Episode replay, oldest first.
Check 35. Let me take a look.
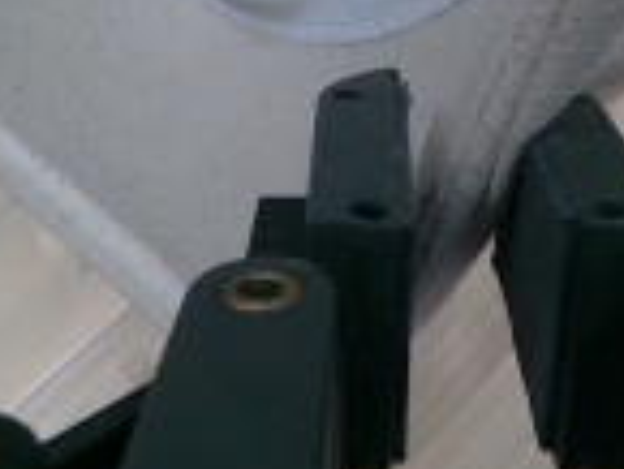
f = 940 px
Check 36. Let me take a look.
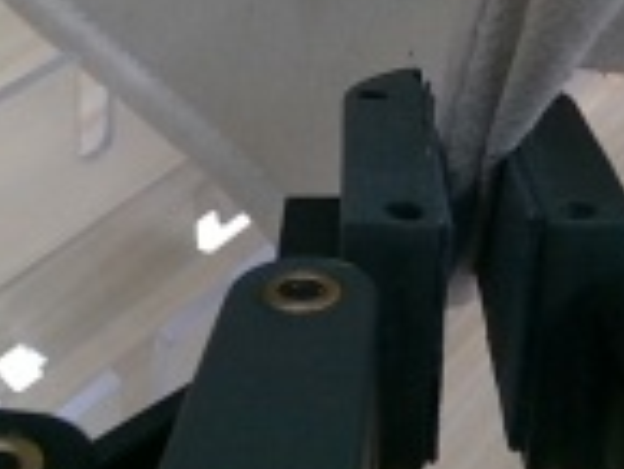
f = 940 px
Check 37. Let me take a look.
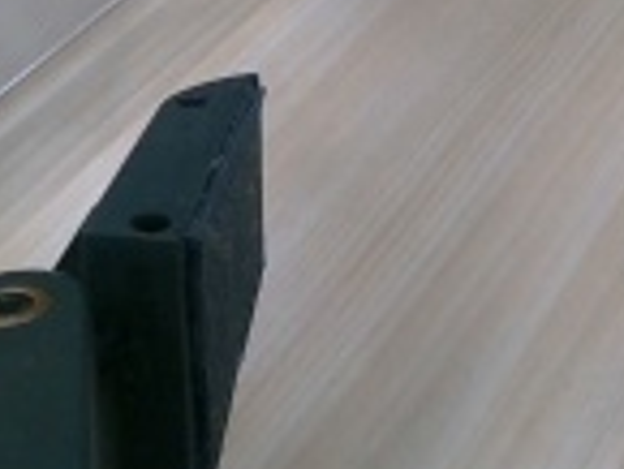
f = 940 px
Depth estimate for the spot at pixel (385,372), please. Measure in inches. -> 7.9 inches
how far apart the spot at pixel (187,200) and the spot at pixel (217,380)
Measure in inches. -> 0.7 inches
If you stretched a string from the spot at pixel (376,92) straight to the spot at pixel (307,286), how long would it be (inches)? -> 2.3 inches
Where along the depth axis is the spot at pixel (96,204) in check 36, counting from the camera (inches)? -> 9.9 inches
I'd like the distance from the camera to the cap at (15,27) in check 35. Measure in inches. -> 6.9 inches
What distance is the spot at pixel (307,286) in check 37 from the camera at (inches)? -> 8.3 inches
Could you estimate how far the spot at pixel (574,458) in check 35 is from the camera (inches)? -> 3.5 inches
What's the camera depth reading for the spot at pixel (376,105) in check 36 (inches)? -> 4.2 inches
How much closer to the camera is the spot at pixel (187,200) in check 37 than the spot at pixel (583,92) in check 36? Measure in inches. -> 8.6 inches
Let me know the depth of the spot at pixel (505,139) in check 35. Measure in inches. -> 3.9 inches
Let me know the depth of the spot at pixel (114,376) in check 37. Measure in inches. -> 3.4 inches
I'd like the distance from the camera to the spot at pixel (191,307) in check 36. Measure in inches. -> 9.8 inches
